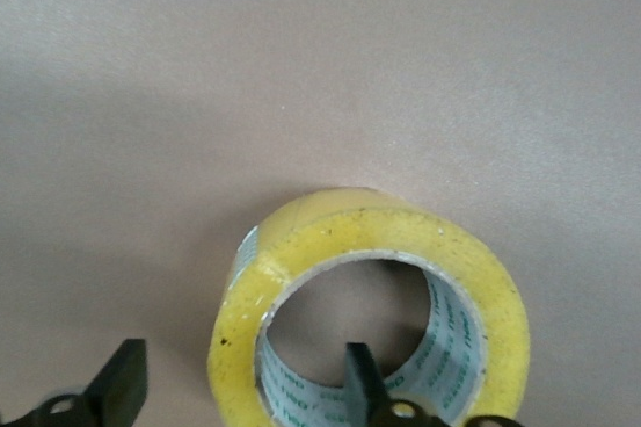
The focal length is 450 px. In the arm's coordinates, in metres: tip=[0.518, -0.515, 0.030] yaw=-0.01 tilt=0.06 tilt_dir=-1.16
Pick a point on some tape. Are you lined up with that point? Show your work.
Tape: pixel (467, 369)
Going straight down, the gripper lands at: (245, 375)
Error right in the image ≈ 0.080 m
Error up in the image ≈ 0.003 m
Image right, in the arm's axes = (cos(yaw), sin(yaw)) = (cos(-0.01), sin(-0.01)) = (1.000, -0.010)
Image up, in the arm's axes = (-sin(yaw), cos(yaw)) = (0.010, 1.000)
Move = error right × image right + error up × image up = 0.080 × (1.000, -0.010) + 0.003 × (0.010, 1.000) = (0.080, 0.002) m
Target = tip + move = (0.518, -0.515) + (0.080, 0.002) = (0.598, -0.513) m
Length of the move = √(0.080² + 0.002²) = 0.080 m
Lined up (within 0.02 m)? 0.080 ≥ 0.02, so no
